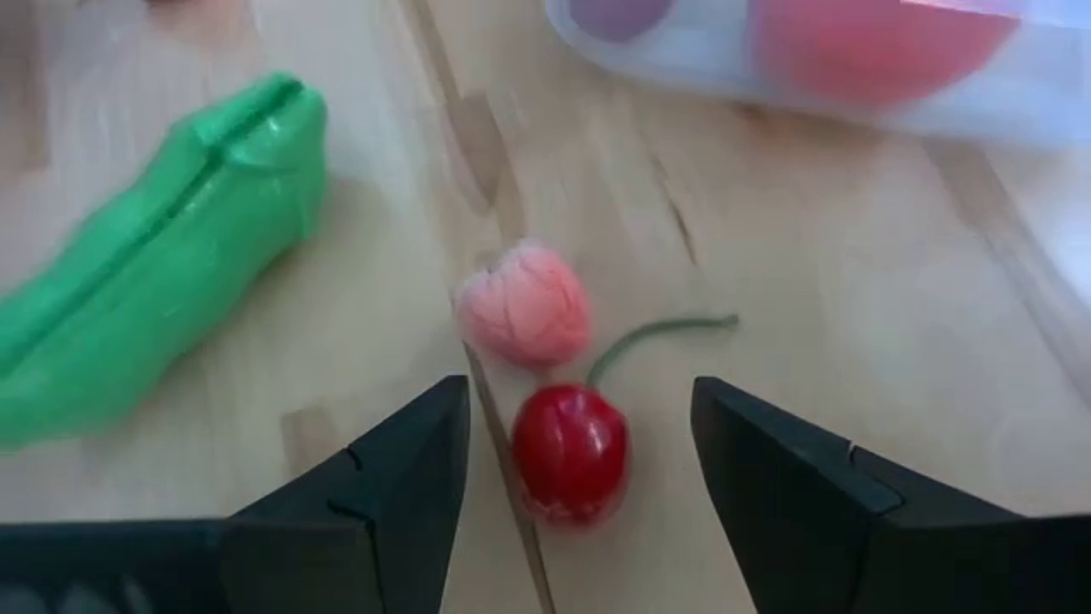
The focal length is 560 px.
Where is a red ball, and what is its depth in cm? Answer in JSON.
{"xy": [570, 434], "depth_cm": 10.1}
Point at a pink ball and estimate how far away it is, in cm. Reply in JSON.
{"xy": [520, 304], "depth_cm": 10.7}
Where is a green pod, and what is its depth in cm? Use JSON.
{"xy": [154, 272], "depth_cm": 10.5}
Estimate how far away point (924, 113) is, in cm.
13.8
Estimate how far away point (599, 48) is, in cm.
13.9
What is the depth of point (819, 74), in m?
0.114
